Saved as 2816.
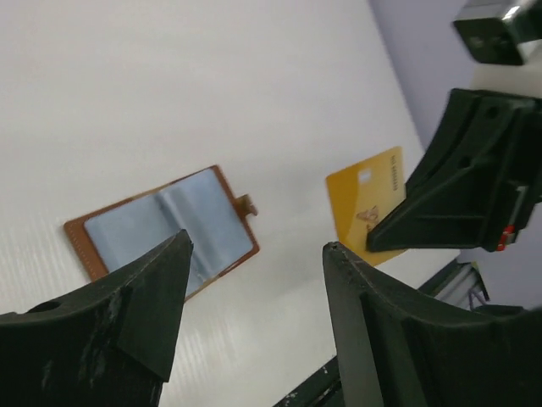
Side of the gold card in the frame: right.
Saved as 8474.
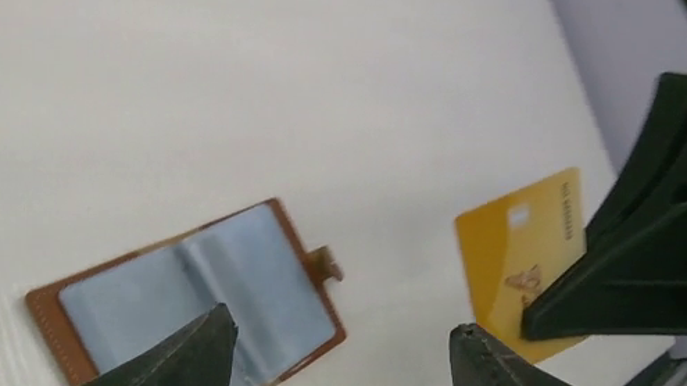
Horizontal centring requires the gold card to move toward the left.
